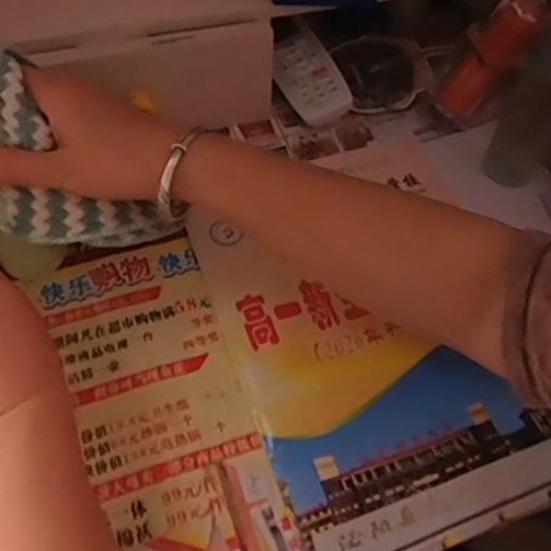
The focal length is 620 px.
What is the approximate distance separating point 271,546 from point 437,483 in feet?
0.33

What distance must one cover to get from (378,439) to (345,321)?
0.262ft

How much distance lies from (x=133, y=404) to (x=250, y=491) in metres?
0.09

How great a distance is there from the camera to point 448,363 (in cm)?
40.3

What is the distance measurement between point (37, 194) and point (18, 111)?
4.8 centimetres

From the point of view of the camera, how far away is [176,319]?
421 millimetres

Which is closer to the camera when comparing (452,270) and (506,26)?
(452,270)

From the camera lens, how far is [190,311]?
42.3 cm

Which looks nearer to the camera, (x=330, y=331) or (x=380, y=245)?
(x=380, y=245)

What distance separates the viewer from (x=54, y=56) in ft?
1.42

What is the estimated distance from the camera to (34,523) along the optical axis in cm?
28.2

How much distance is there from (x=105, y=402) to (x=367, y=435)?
0.525 ft

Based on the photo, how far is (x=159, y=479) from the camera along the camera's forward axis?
1.198ft

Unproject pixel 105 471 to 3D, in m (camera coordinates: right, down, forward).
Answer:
(-0.097, 0.111, 0.367)

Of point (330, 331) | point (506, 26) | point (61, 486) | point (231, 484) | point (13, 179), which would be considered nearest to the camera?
point (61, 486)

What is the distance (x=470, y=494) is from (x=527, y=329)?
0.364ft

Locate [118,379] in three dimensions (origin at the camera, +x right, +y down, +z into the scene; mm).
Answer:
(-97, 64, 395)

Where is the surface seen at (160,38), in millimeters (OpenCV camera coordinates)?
(-83, -171, 438)

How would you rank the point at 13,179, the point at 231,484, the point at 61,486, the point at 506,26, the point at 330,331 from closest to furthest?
the point at 61,486 < the point at 13,179 < the point at 231,484 < the point at 330,331 < the point at 506,26

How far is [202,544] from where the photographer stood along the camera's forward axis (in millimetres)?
347

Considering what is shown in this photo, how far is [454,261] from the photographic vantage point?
1.054ft

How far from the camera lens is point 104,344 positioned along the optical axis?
40.8cm

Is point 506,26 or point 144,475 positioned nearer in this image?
point 144,475
